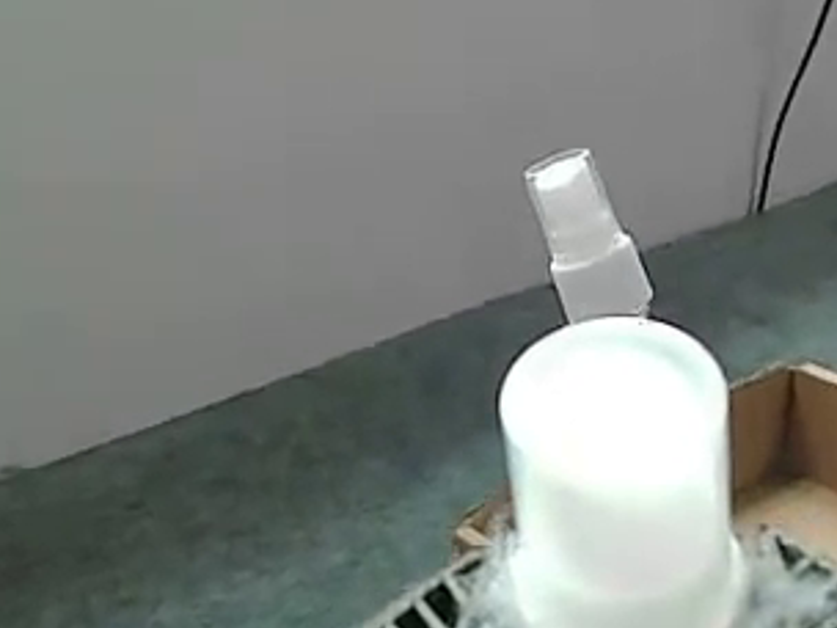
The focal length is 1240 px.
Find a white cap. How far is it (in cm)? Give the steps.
Pixel: (598, 274)
Endpoints: (551, 252), (619, 228)
Size in pixels = sqrt((619 - 551)**2 + (252 - 228)**2) = 72 px
Actual size ~ 1.9 cm
Depth = focal length * actual size / size in pixels = 1240 * 1.9 / 72 = 32.7 cm
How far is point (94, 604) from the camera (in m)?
0.405
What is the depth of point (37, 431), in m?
0.477
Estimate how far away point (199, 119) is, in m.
0.482
